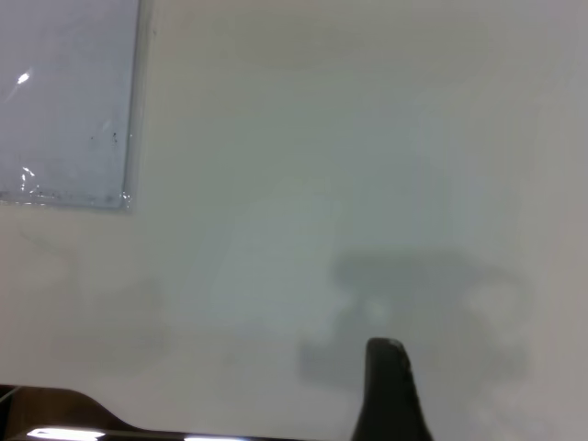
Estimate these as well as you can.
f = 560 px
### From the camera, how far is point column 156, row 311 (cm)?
about 41.3 cm

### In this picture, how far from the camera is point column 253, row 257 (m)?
about 0.415 m

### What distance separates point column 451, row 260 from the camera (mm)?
about 413 mm

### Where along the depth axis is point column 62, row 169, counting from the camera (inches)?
about 16.6 in

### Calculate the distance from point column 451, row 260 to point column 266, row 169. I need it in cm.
about 15.3 cm

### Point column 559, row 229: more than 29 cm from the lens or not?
yes

